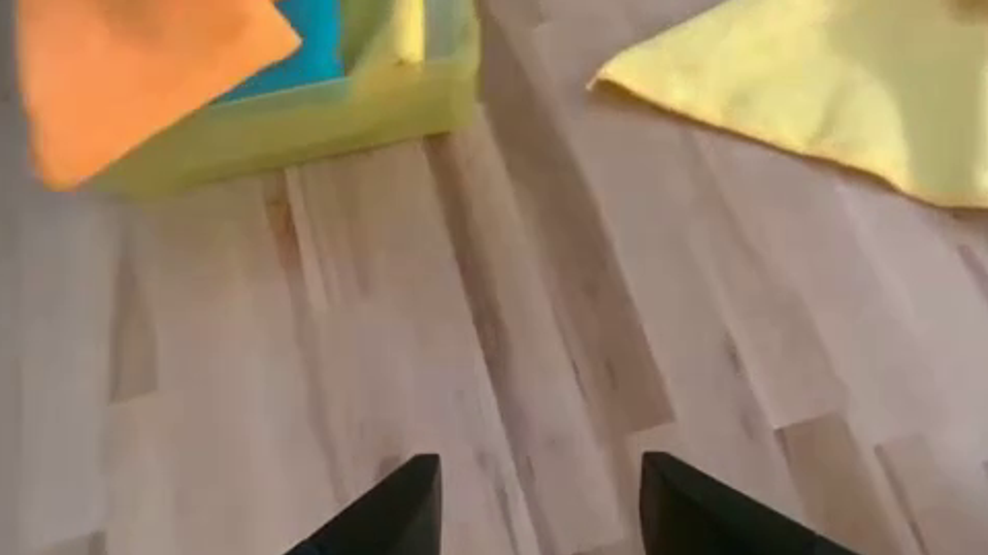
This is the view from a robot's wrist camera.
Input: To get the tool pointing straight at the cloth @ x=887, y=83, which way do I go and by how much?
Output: I'd say 9 in right and 3 in up.
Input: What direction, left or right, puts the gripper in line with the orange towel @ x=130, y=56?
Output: Hmm, left.
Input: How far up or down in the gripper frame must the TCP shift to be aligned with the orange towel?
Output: Offset is 3 in up.
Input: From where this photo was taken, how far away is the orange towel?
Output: Close to 13 in.
